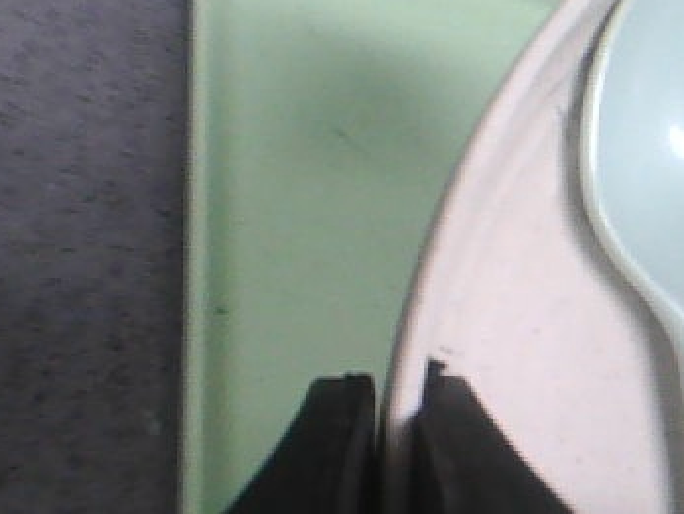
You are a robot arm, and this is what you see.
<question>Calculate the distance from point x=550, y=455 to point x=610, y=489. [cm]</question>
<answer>1.3</answer>
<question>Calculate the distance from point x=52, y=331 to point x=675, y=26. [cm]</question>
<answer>17.6</answer>
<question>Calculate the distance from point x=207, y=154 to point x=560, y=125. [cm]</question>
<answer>16.2</answer>
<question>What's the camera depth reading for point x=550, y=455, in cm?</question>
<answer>15.1</answer>
